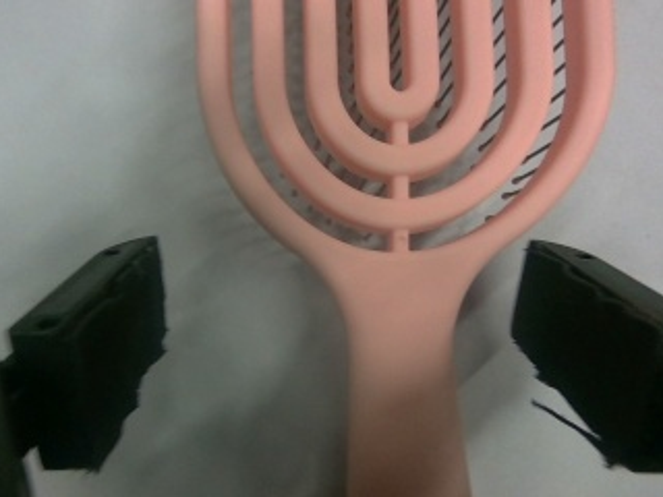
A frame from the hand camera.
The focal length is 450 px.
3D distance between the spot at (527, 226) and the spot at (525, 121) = 0.019 m
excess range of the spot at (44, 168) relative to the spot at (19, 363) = 0.049 m
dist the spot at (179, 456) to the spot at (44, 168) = 0.078 m
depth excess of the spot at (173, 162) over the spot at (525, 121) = 0.027 m
